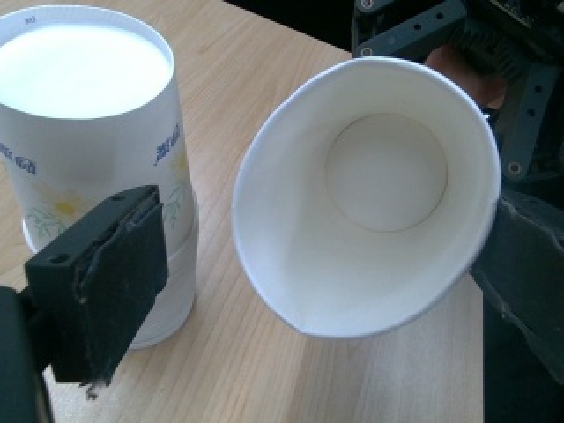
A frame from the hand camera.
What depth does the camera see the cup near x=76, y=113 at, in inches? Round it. The distance between the lens and the cup near x=76, y=113 is 4 in.
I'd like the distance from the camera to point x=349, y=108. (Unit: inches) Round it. The distance from the camera to point x=349, y=108 is 4 in.
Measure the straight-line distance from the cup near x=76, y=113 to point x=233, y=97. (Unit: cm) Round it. The straight-line distance between the cup near x=76, y=113 and point x=233, y=97 is 30 cm.
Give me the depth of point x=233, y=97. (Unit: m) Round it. The depth of point x=233, y=97 is 0.38 m.
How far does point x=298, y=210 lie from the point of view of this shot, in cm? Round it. The distance between the lens and point x=298, y=210 is 12 cm.
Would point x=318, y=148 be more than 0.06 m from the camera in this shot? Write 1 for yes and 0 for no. 1
